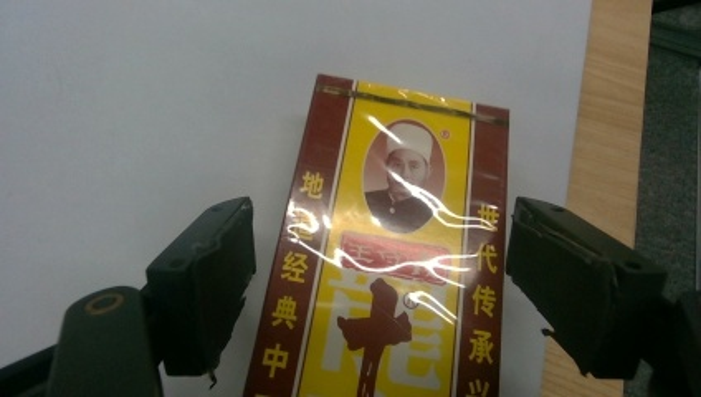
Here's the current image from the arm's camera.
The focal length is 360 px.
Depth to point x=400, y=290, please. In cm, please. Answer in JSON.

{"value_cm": 9.0}

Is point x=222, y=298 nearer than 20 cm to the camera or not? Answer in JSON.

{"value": true}

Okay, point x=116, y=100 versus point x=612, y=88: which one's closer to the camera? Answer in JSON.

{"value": "point x=116, y=100"}

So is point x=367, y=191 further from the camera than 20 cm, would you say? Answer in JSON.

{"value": false}

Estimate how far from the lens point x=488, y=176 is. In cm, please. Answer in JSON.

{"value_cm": 10.2}

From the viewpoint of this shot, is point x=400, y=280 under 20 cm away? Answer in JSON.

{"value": true}

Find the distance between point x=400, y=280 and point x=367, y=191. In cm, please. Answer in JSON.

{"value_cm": 2.5}

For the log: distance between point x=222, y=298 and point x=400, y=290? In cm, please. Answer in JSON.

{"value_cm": 4.3}

